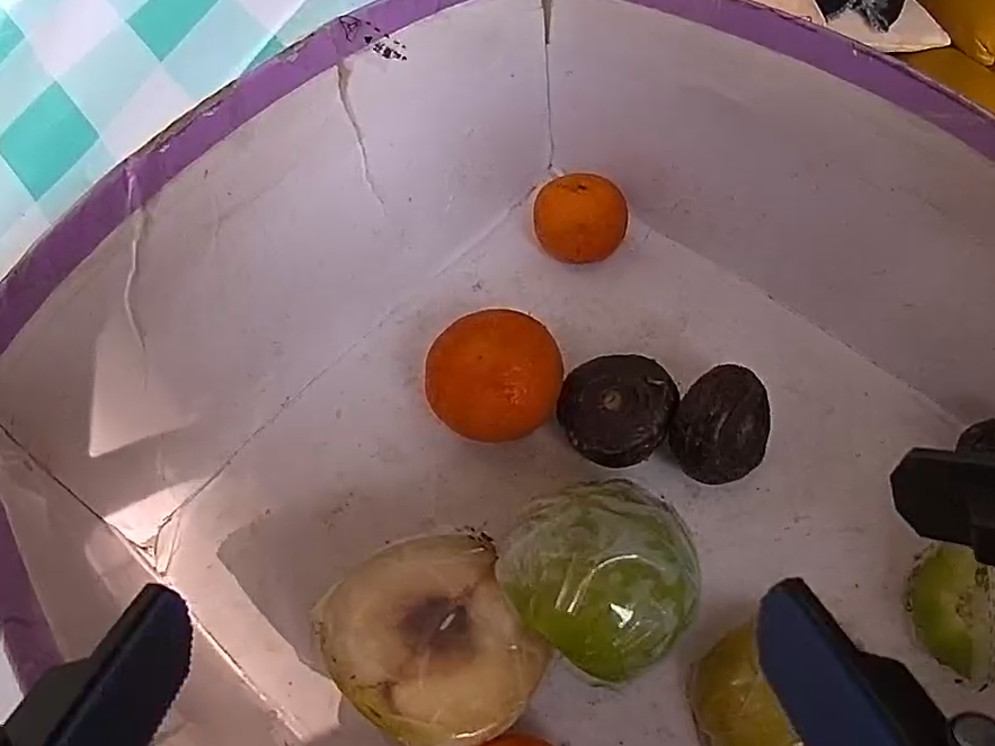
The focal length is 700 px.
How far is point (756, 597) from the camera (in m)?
0.203
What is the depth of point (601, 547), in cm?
16.8
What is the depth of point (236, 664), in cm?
20.4
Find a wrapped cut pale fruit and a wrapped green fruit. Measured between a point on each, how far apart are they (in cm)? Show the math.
Wrapped cut pale fruit: at (429, 648), depth: about 17.1 cm
Wrapped green fruit: at (601, 578), depth: about 16.5 cm
Difference across the image: about 4.7 cm
Depth difference = 17.1 - 16.5 = 0.6 cm
Straight-line distance = sqrt(difference across the image^2 + depth difference^2) = sqrt(4.7^2 + 0.6^2) = 4.7 cm
